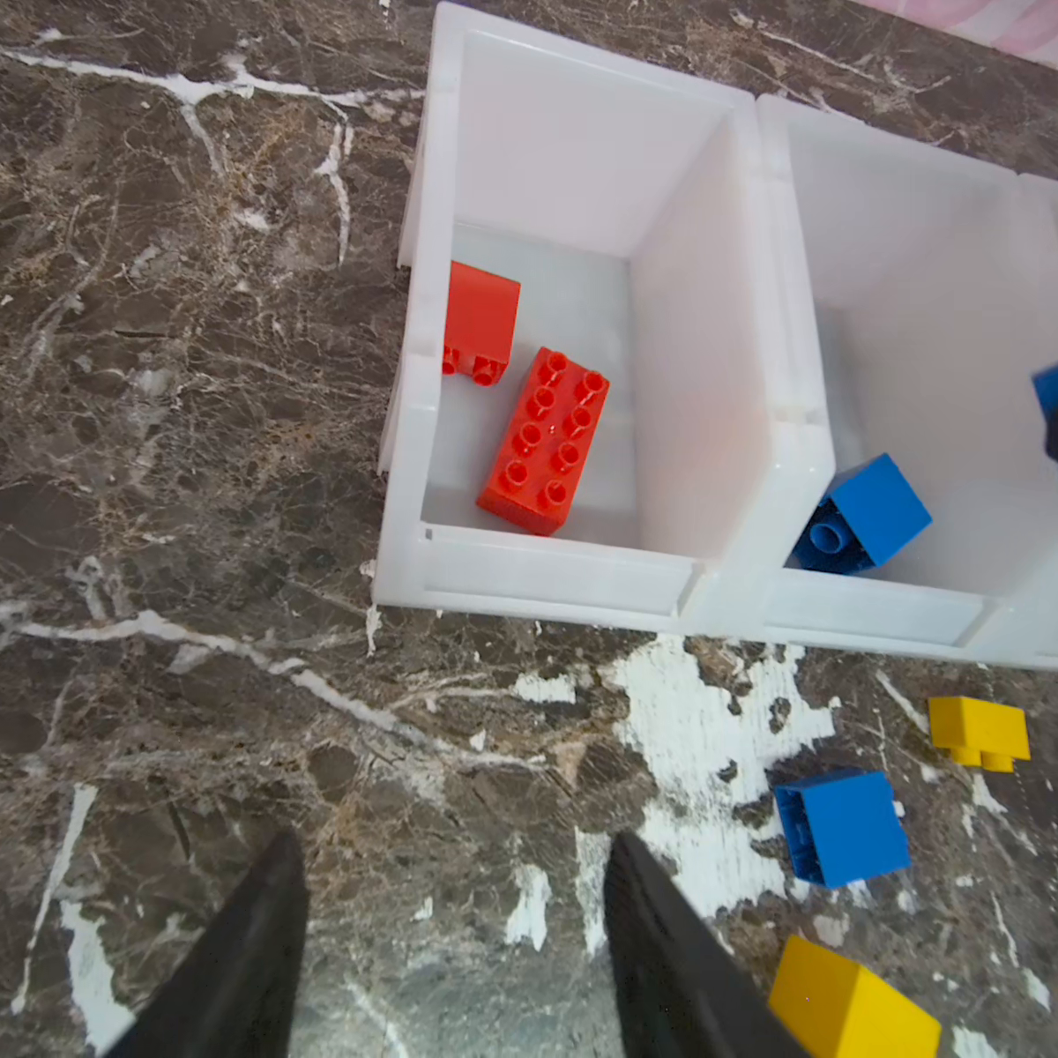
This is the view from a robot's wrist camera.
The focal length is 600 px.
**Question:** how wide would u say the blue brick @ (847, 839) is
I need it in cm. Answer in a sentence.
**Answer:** For the blue brick @ (847, 839), the width is 4.1 cm.

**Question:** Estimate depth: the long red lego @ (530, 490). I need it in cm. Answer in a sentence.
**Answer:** Measured from the camera, the long red lego @ (530, 490) is 22.2 cm away.

